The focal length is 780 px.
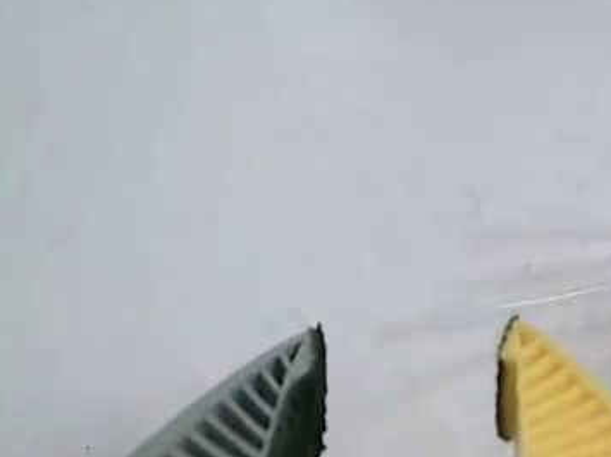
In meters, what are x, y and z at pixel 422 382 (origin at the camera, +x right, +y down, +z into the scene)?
(0.034, 0.045, 0.226)

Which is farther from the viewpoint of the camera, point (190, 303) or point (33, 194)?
point (33, 194)

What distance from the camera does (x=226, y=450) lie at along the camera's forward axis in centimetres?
10.0

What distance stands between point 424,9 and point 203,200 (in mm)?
142

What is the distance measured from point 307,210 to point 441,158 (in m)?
0.054

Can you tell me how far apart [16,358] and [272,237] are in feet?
0.295

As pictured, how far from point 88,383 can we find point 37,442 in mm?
21

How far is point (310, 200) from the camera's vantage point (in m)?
0.284

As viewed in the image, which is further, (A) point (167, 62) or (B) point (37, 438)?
(A) point (167, 62)

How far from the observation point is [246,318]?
0.254 m

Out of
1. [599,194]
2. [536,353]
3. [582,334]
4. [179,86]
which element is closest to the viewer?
[536,353]

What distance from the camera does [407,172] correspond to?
0.284 m

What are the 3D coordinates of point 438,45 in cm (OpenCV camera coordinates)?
(5.7, -8.0, 33.2)

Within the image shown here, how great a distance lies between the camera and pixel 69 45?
38.3 cm

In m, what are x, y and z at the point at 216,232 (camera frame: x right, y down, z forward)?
(-0.032, 0.001, 0.282)

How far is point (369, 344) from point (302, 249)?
0.046m

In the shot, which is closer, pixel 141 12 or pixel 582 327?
pixel 582 327

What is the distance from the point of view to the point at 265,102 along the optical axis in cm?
32.7

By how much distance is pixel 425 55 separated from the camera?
32.9cm

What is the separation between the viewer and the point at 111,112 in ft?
1.120

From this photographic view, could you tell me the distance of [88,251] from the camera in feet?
0.944

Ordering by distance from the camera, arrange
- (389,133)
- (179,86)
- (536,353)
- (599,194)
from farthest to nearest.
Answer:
(179,86) > (389,133) > (599,194) > (536,353)

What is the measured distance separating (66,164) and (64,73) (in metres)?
0.065
